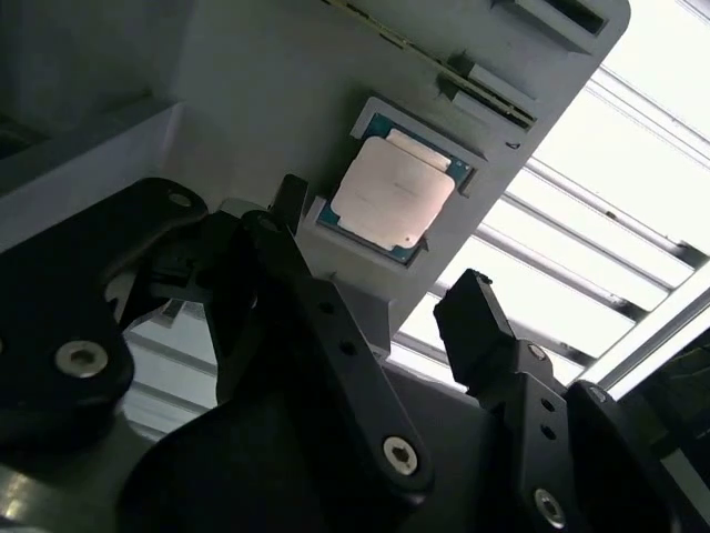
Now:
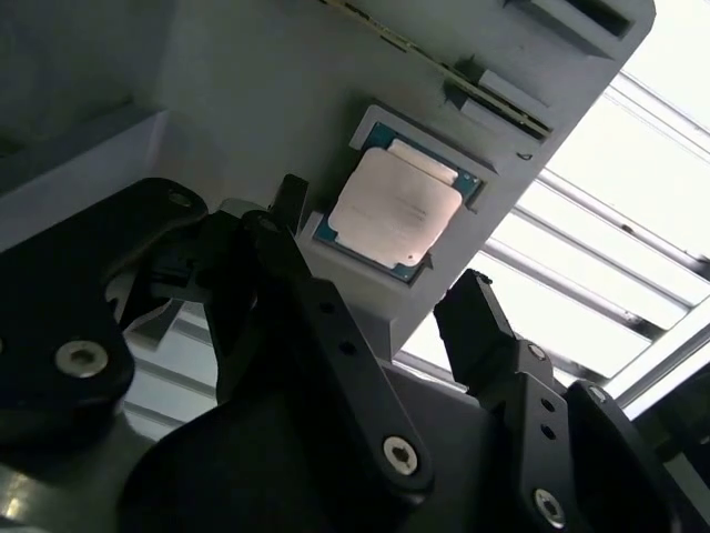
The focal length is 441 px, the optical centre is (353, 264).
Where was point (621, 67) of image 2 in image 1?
[600, 63]
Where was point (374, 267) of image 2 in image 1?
[374, 249]
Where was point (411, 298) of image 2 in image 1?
[408, 279]
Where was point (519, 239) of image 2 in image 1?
[509, 224]
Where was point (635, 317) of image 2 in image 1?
[620, 299]
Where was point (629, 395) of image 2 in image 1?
[615, 375]
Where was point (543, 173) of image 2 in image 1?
[530, 162]
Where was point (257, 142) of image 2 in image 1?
[265, 132]
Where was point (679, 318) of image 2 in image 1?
[661, 300]
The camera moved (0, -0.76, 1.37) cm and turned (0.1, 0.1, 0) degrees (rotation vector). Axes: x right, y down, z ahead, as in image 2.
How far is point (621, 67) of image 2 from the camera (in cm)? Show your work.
Match in image 1: (600, 63)
Lens distortion: small
Corrected for the turn = (600, 63) rotated by (-0.1, -0.1, 0) degrees = (599, 64)
Shift in x = 599 - 621 = -22 px
Pixels from centre = 599 - 353 = 246 px
Depth = (focal length * move right - pixels from centre * move ahead) / shift = (441 * 0 - 246 * 1.37) / (-22) = (0 - 337.02) / (-22) = -337.02 / (-22) = 15.3 cm
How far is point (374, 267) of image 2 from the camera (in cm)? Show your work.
Match in image 1: (374, 249)
Lens distortion: small
Corrected for the turn = (374, 249) rotated by (-0.1, -0.1, 0) degrees = (373, 250)
Shift in y = 250 - 267 = -17 px
Pixels from centre = 250 - 264 = -14 px
Depth = (focal length * move down - pixels from centre * move ahead) / shift = (441 * (-0.76) - (-14) * 1.37) / (-17) = (-335.16 - (-19.18)) / (-17) = -315.98 / (-17) = 18.6 cm
